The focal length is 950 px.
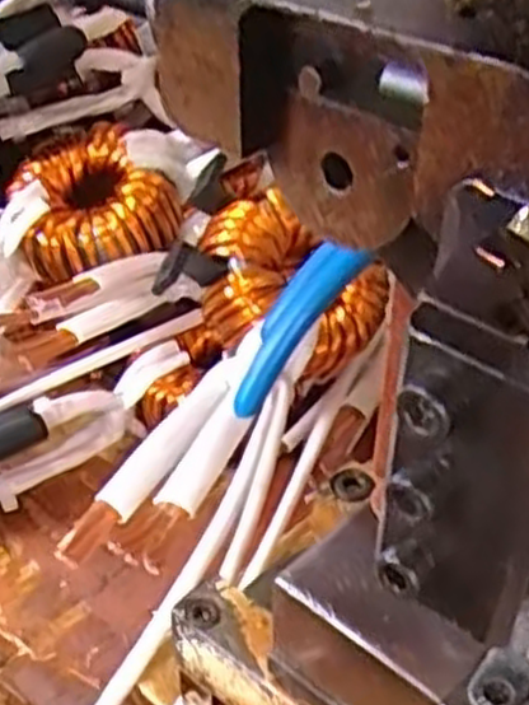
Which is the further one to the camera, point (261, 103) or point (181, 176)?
point (181, 176)

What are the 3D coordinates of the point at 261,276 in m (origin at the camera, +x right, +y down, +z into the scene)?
(-0.002, -0.030, 0.390)

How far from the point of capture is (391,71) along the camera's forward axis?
19.5cm

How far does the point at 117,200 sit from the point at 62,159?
46mm

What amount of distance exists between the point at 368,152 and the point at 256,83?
0.029 m

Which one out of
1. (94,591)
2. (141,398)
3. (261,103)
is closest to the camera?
(261,103)

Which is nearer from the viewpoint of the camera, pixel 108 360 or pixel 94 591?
pixel 94 591

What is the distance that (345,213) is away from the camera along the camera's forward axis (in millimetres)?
222

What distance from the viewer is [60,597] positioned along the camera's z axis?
379mm

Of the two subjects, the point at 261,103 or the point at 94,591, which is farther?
the point at 94,591

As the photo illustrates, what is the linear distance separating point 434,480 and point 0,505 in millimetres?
283

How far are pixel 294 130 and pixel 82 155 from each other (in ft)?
0.843

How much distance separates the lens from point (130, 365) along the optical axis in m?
0.433

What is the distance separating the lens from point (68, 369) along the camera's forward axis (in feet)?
1.391

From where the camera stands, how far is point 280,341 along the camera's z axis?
32.4cm

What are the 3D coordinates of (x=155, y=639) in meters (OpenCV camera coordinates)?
(-0.040, 0.104, 0.336)

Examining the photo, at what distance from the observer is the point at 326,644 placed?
23.6cm

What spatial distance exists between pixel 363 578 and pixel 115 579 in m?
0.180

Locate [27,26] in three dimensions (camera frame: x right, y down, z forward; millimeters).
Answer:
(-109, -147, 440)

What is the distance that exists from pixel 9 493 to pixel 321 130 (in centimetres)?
24.9

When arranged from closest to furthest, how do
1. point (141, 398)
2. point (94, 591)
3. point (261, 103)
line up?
point (261, 103) < point (94, 591) < point (141, 398)

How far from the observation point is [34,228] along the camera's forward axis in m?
0.433

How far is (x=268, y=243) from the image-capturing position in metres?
0.401
